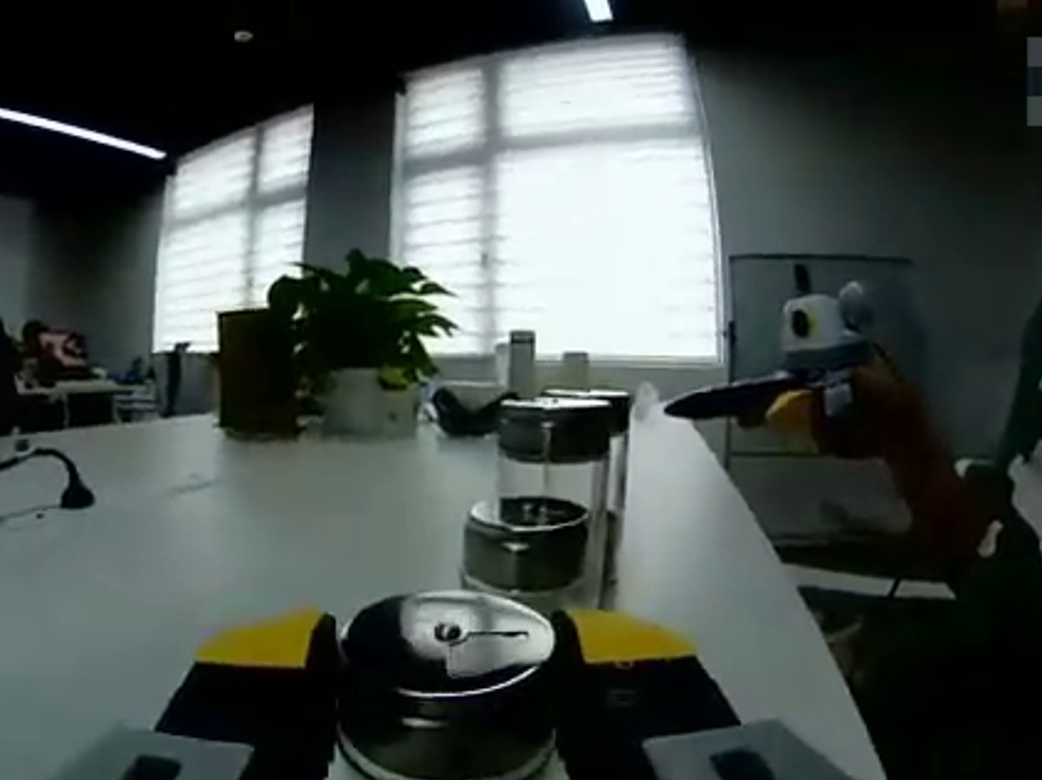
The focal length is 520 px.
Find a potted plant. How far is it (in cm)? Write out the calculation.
Position in the image: (364, 319)
Opposite edges: (296, 371), (441, 315)
Size in pixels = √((441 - 296)² + (371 - 315)²) = 155 px
True size ≈ 31.4 cm
Depth = focal length · true size / size in pixels = 520 · 31.4 / 155 = 105.3 cm
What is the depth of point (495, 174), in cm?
264.7
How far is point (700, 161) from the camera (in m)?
2.166
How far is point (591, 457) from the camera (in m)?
0.230
